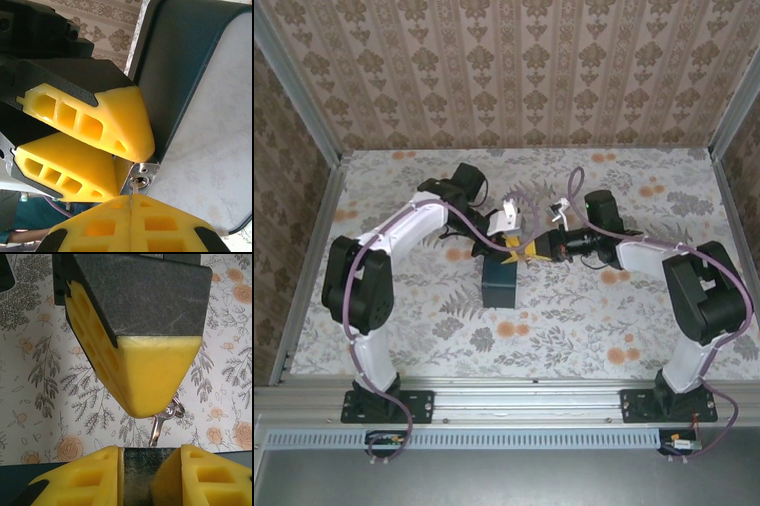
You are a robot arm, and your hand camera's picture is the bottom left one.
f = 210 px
How much lateral travel brings the tool tip in line with the padlock at column 141, row 474 (centimeters)?
=> Left 0.3cm.
